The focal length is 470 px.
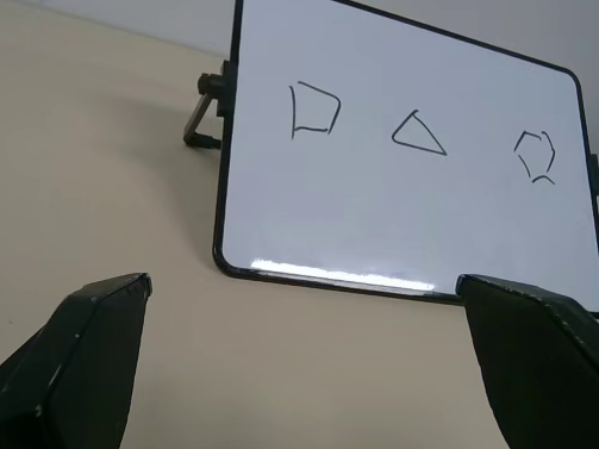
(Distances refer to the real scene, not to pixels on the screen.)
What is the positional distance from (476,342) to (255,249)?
159 mm

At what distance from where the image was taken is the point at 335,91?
294mm

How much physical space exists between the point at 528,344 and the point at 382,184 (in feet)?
0.694

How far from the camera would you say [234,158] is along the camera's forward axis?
257 millimetres

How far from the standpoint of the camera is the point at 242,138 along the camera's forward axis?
262 mm

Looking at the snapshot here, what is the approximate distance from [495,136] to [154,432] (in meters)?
0.285

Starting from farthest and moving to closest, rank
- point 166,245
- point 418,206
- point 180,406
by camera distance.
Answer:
point 418,206 → point 166,245 → point 180,406

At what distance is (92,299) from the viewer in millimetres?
73

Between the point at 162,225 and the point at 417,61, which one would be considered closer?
the point at 162,225

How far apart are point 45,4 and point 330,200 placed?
1.611ft

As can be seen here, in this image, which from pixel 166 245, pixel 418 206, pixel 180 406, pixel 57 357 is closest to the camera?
pixel 57 357

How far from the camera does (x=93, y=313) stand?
0.229 feet

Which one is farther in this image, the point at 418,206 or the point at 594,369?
the point at 418,206

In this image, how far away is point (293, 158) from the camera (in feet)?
0.885

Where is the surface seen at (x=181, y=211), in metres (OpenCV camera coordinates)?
(-0.071, -0.008, 0.282)

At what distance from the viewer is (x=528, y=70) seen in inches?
14.22

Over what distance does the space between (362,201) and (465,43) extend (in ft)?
0.516

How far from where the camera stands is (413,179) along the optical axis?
0.295 metres

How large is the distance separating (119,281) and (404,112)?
25.4 cm

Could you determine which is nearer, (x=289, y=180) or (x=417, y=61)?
(x=289, y=180)

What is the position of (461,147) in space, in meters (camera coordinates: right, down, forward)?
(0.105, -0.050, 0.316)

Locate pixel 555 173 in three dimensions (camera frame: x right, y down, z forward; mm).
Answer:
(177, -35, 340)

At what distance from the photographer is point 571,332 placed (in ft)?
0.232
